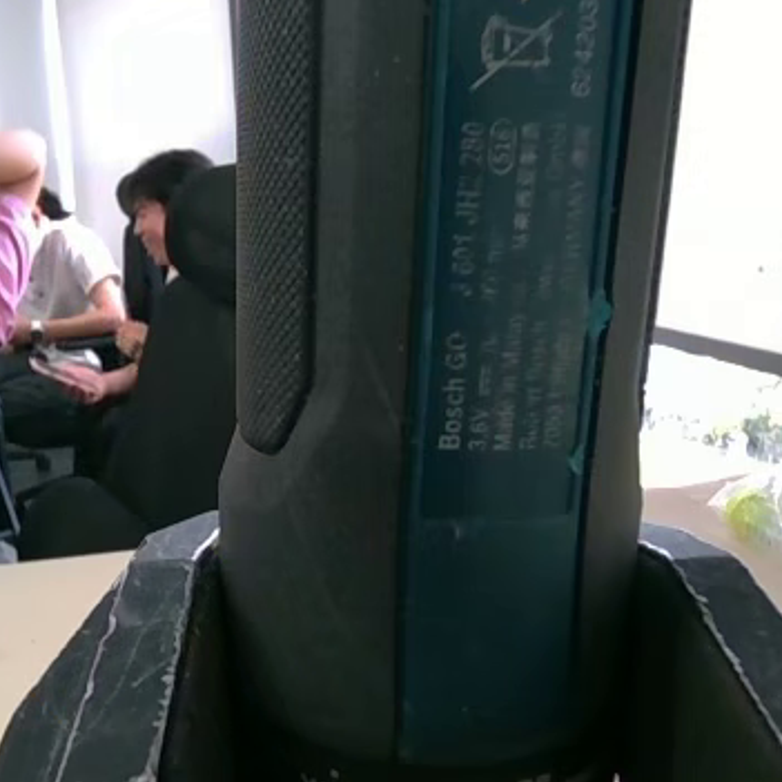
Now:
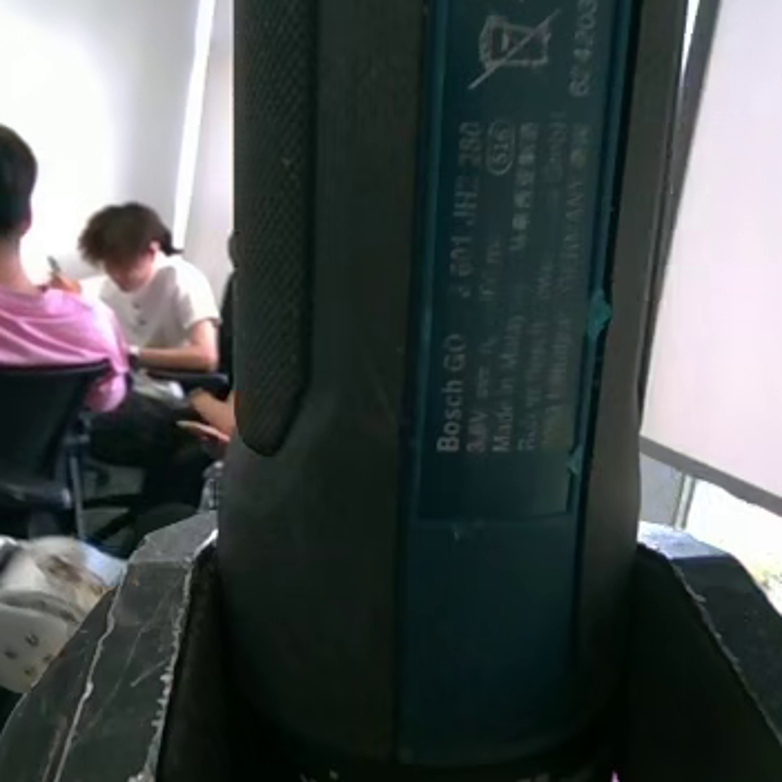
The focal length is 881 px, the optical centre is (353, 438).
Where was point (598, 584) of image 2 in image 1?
on the gripper
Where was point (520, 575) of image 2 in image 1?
on the gripper
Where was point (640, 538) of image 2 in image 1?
on the gripper
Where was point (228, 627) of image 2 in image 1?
on the gripper
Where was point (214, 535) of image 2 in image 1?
on the gripper
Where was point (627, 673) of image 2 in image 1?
on the gripper
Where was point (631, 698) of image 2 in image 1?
on the gripper
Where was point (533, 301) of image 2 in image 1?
on the gripper
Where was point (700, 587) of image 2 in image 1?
on the gripper
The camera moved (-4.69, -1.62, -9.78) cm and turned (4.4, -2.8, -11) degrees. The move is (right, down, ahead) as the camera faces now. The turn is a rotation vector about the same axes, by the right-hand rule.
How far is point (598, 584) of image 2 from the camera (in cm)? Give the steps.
Match in image 1: it moves with the camera, so can't triangulate
Depth ≈ 7.3 cm
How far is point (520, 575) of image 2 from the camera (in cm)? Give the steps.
Match in image 1: it moves with the camera, so can't triangulate
Depth ≈ 6.8 cm
